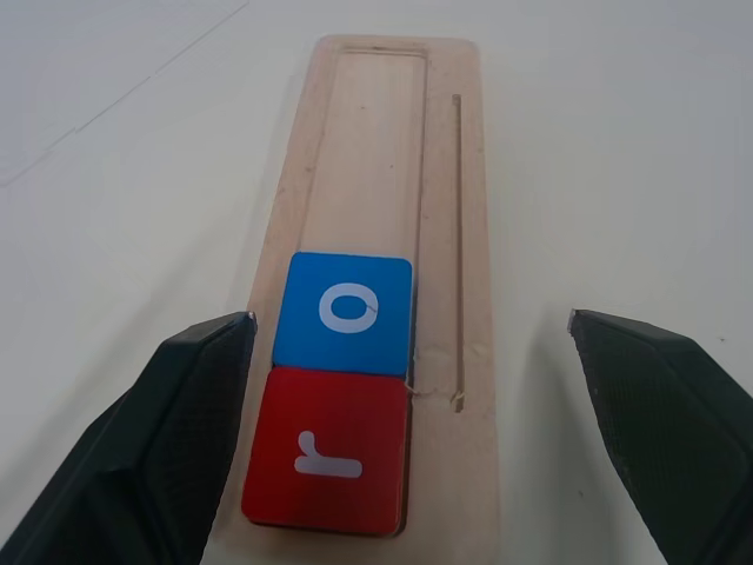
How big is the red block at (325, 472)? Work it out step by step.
Real span ~ 2.7 cm
Endpoints: (320, 528), (334, 374)
Apparent span = sqrt((334 - 320)**2 + (528 - 374)**2) = 155 px
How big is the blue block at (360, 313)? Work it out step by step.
Real span ~ 2.7 cm
Endpoints: (282, 307), (409, 318)
Apparent span = sqrt((409 - 282)**2 + (318 - 307)**2) = 127 px
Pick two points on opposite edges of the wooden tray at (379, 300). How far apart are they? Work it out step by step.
Real span ~ 5.5 cm
Endpoints: (250, 300), (490, 300)
Apparent span = 490 - 250 = 240 px
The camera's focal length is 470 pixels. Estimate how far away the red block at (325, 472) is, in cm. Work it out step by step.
Distance from the camera = focal length * real span / apparent span = 470 * 2.7 / 155 = 8.2 cm
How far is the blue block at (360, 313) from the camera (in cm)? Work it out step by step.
Distance from the camera = focal length * real span / apparent span = 470 * 2.7 / 127 = 10.0 cm
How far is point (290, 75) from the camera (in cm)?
16.9
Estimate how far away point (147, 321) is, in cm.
12.1
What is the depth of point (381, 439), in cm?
8.6
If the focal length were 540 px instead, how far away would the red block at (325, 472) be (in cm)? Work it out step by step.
Distance from the camera = focal length * real span / apparent span = 540 * 2.7 / 155 = 9.4 cm
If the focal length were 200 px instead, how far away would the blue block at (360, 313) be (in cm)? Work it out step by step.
Distance from the camera = focal length * real span / apparent span = 200 * 2.7 / 127 = 4.3 cm
